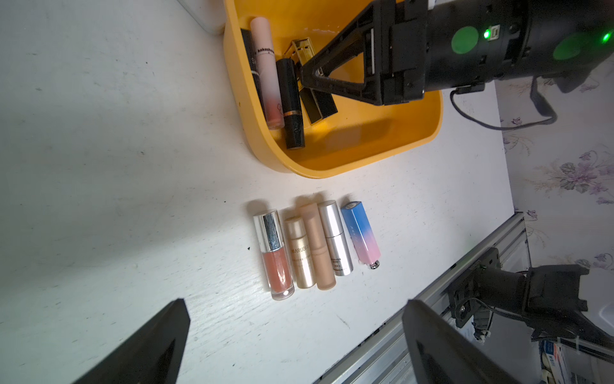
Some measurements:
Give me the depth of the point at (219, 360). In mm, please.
Roughly 181 millimeters.
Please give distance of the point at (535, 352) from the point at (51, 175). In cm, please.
About 97.1 centimeters apart.
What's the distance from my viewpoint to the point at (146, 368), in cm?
About 7.1 centimeters from the camera.
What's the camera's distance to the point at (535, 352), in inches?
Depth: 22.2 inches.
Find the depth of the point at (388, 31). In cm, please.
It's about 14.9 centimeters away.
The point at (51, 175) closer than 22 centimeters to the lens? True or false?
True
